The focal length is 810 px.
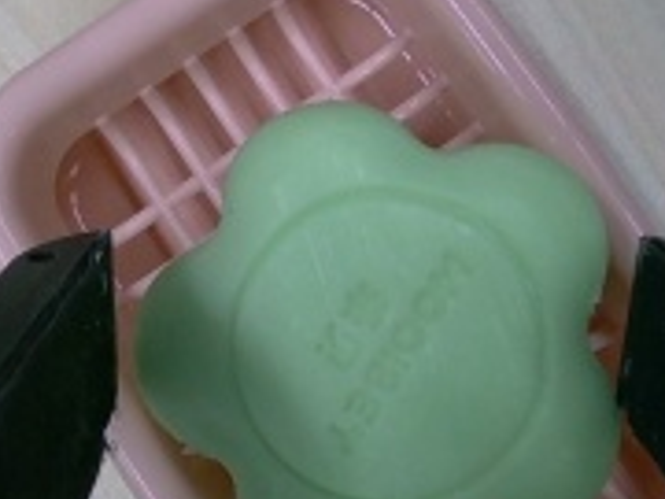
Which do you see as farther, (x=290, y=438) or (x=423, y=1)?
(x=423, y=1)

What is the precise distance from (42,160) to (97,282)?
4.5 cm

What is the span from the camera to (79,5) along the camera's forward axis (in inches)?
6.05

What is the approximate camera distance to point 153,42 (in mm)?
123

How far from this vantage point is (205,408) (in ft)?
0.333

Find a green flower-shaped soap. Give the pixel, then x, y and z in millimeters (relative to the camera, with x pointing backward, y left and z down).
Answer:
(378, 352), at (-99, -5, 13)

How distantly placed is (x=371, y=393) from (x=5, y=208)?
63 mm

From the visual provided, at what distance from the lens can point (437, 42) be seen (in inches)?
4.91

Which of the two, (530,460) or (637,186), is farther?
(637,186)

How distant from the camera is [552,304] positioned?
0.101m

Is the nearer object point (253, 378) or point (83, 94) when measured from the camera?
point (253, 378)

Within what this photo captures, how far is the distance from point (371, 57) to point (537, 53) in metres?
0.038

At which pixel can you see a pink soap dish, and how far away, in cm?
(64, 153), 12.7 cm

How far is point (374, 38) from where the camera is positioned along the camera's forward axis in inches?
5.25

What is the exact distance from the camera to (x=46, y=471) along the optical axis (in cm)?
7.5

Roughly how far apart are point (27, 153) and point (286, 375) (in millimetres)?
57

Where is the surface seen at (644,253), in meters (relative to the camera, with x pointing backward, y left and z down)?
(-0.092, -0.035, 0.000)

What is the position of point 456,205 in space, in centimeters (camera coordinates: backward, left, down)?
(-10.0, -1.5, -0.6)

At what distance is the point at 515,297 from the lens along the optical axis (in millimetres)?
100
